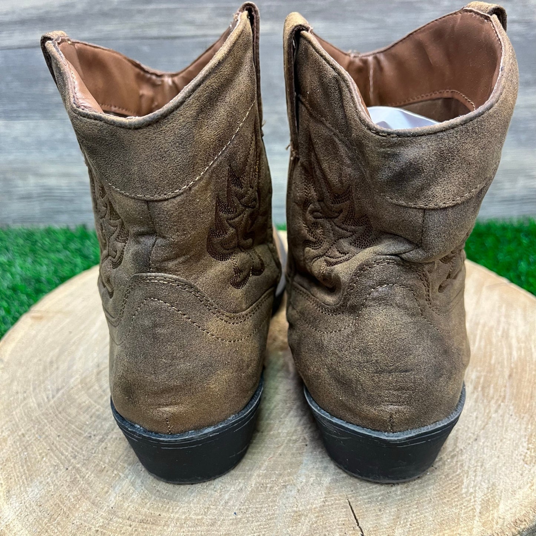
est. length of the boot shaft at pixel x=177, y=221 ... 17.4 cm.
